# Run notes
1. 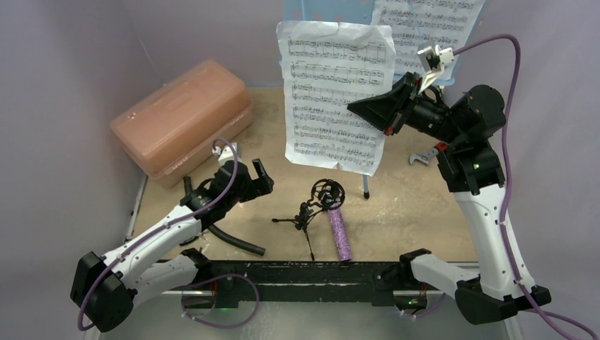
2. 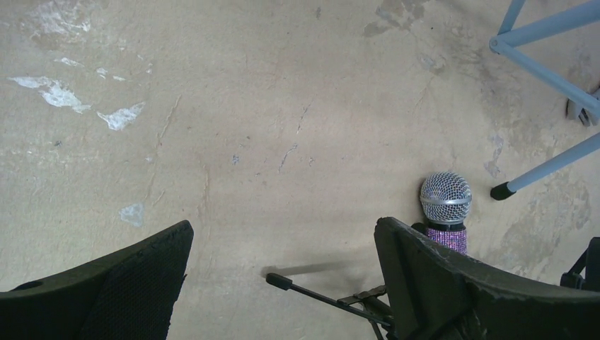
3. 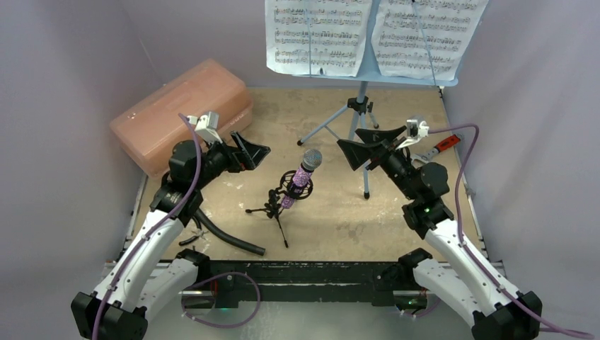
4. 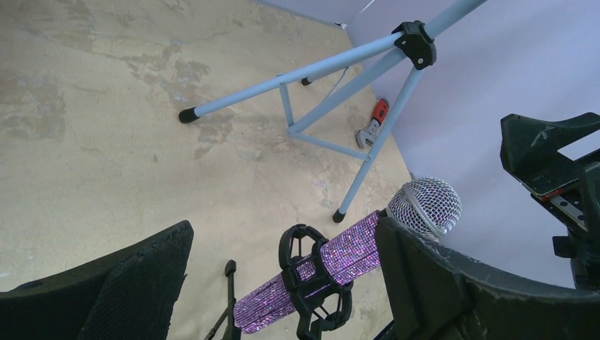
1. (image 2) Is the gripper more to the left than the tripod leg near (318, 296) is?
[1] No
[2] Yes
2
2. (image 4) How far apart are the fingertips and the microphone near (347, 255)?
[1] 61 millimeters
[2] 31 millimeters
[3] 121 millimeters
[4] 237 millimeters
3
